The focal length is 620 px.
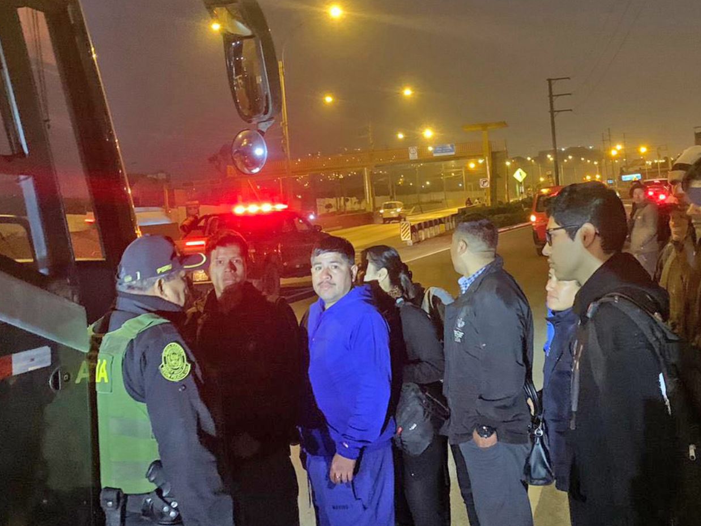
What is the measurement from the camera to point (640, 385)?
1935mm

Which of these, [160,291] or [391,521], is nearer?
[160,291]

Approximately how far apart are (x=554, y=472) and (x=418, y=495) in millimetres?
867

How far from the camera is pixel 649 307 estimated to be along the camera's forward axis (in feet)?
6.69

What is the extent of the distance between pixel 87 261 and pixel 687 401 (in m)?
2.41

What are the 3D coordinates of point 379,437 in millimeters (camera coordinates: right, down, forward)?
(149, 882, 3165)

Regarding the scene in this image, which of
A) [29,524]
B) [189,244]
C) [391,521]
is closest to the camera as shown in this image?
[29,524]

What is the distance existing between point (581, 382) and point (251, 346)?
5.48ft

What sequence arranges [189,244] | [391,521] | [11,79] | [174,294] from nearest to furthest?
1. [11,79]
2. [174,294]
3. [391,521]
4. [189,244]

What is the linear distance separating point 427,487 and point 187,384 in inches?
65.6

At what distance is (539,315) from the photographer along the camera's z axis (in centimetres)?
1071

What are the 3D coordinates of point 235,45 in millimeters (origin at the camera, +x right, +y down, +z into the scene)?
(-628, -1196, 3455)

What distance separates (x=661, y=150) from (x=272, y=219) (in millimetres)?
65013

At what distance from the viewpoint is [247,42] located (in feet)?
11.2

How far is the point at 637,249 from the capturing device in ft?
22.9

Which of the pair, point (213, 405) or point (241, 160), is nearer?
point (213, 405)

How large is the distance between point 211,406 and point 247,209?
1289 cm

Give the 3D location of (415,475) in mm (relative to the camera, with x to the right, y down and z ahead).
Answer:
(355, 1151, 3370)

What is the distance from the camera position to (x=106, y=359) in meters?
2.28

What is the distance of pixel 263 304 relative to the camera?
336 cm

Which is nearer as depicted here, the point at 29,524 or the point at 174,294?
the point at 29,524

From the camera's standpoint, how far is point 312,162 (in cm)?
6852

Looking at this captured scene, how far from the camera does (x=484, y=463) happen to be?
3.15 meters
